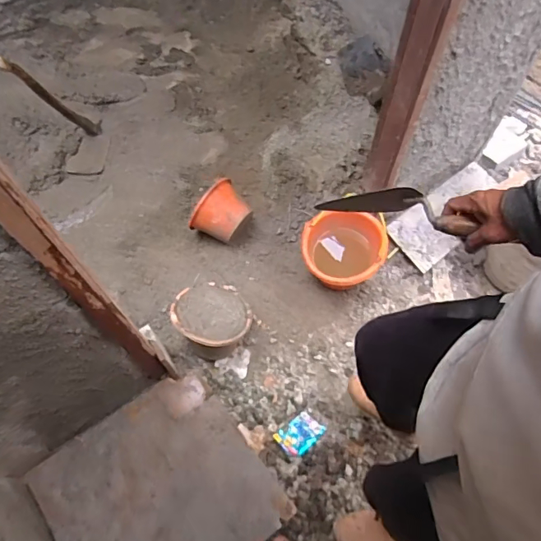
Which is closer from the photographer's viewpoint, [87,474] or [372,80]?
[87,474]

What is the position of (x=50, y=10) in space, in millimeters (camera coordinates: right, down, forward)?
(-1077, -1275, 2250)

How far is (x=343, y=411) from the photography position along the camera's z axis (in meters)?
1.442

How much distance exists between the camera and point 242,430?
141.2 centimetres

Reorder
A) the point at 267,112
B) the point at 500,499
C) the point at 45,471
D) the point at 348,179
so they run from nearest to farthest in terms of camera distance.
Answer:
1. the point at 500,499
2. the point at 45,471
3. the point at 348,179
4. the point at 267,112

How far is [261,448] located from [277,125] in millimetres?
1335

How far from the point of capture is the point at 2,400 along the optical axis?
3.290 ft

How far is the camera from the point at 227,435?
138.8 centimetres

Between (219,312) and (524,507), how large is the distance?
1.209 m

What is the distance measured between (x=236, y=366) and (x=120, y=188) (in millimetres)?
915

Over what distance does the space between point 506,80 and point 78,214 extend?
1.605 meters

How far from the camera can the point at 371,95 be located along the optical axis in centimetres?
189.0

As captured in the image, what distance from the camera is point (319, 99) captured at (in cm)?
185.8

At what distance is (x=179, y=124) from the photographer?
203.2 centimetres

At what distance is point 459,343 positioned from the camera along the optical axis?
0.531 meters

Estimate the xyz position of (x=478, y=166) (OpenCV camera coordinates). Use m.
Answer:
(0.840, -0.419, 1.851)

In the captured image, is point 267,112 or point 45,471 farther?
point 267,112

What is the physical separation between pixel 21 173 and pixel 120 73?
69.7 centimetres

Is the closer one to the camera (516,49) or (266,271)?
(516,49)

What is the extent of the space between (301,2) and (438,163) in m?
0.999

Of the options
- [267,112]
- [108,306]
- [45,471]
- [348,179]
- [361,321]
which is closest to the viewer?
[108,306]

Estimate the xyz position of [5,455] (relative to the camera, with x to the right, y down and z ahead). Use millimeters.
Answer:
(-674, 469, 1168)

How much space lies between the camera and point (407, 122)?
1.221 meters
